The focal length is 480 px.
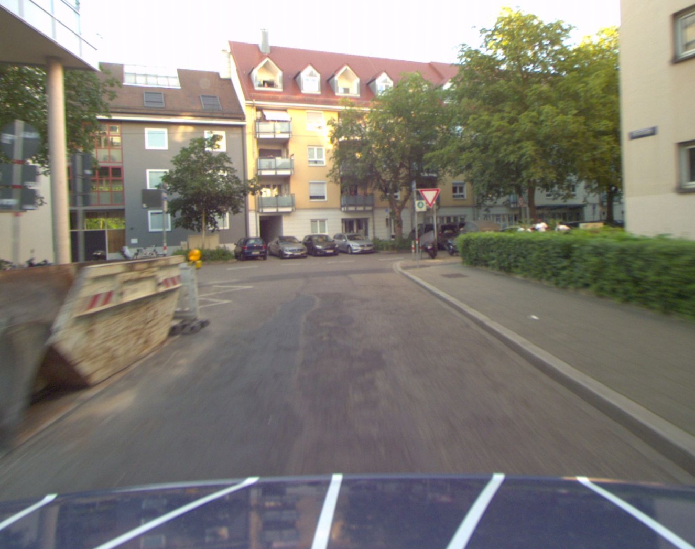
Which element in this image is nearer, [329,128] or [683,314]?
[683,314]

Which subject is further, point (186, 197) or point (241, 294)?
point (186, 197)

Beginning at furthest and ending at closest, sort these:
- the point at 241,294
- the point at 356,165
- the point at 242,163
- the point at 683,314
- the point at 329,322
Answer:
the point at 242,163
the point at 356,165
the point at 241,294
the point at 329,322
the point at 683,314

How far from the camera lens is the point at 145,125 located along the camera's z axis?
107 feet

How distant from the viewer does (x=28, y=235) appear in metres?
30.4

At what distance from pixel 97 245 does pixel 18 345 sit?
111ft

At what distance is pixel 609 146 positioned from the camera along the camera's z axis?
2185cm

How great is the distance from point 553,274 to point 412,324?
446cm

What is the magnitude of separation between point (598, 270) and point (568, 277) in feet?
4.42

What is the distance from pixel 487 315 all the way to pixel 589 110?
20105 millimetres

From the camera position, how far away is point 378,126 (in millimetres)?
29876

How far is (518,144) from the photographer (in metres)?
25.9

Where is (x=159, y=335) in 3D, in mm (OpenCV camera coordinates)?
(-2661, 844, 6771)

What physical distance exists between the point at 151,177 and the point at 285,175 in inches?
389

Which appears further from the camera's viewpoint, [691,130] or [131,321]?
[691,130]

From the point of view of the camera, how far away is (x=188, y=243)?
31349 millimetres

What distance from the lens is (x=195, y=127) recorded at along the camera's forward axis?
33.8 metres

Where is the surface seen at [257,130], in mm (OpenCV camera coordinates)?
(-6978, -10992, 35574)

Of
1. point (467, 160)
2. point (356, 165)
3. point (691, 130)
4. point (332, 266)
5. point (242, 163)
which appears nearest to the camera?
point (691, 130)

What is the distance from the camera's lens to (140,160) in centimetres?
3259

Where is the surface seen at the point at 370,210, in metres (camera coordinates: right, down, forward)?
(1.88, -5.38, 38.96)

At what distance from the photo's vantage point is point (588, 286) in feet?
31.5

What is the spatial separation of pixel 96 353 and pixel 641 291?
7961 mm
